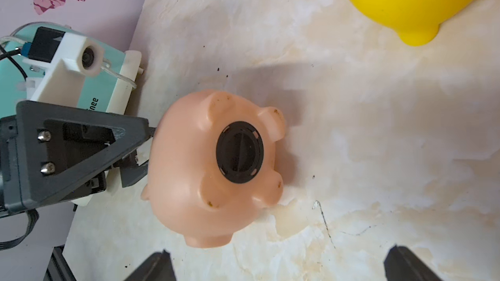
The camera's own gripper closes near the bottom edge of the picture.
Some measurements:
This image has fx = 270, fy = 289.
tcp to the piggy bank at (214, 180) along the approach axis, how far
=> Roughly 74 millimeters.
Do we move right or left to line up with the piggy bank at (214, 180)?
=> Left.
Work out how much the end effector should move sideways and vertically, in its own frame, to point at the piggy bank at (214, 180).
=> 44 millimeters left, 25 millimeters down.
